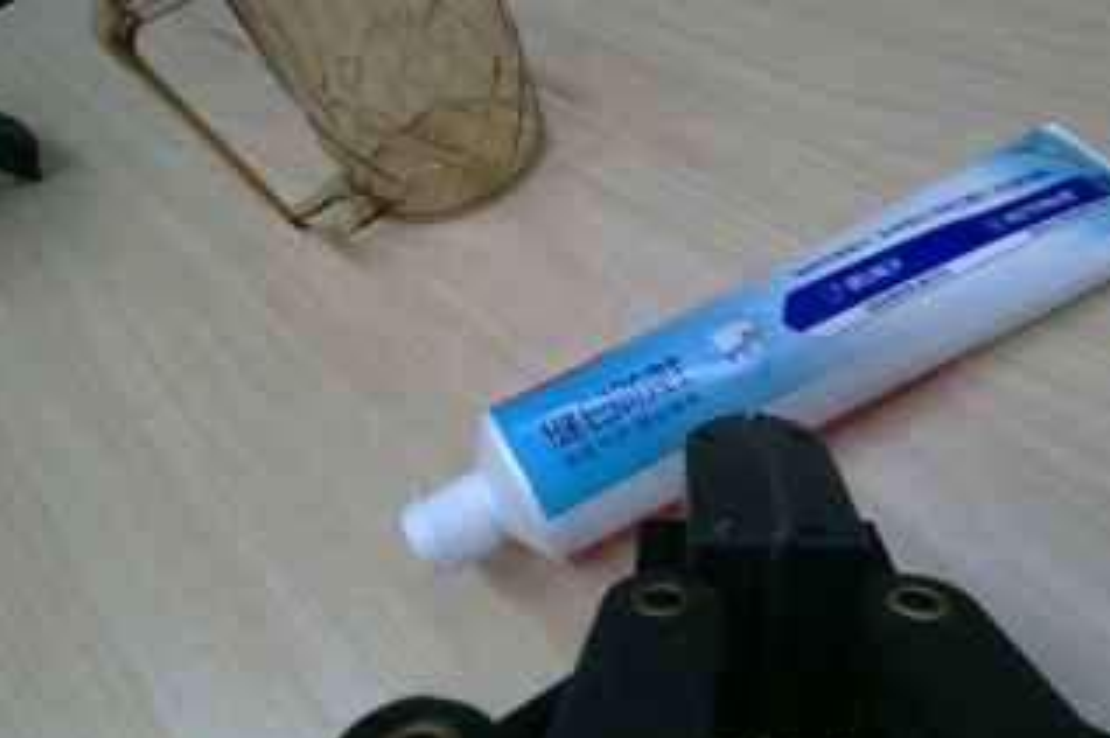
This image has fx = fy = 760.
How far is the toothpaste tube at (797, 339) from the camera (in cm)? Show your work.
Real span ≈ 3.7 cm
Edges: (764, 274), (837, 418)
Apparent span = √((837 − 764)² + (418 − 274)²) = 161 px
Distance from the camera = focal length × real span / apparent span = 760 × 3.7 / 161 = 17.5 cm
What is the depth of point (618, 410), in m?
0.156
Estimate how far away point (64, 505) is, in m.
0.214
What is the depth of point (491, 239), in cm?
24.5
